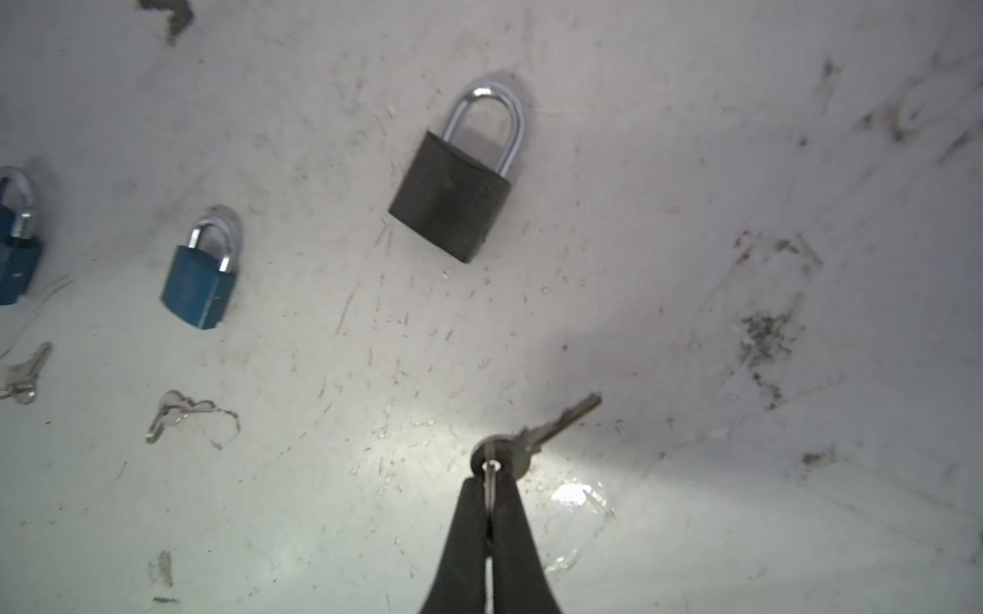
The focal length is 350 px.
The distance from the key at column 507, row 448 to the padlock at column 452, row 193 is 8.0 cm.
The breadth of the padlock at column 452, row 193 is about 3.1 cm.
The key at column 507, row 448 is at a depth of 11.4 cm.
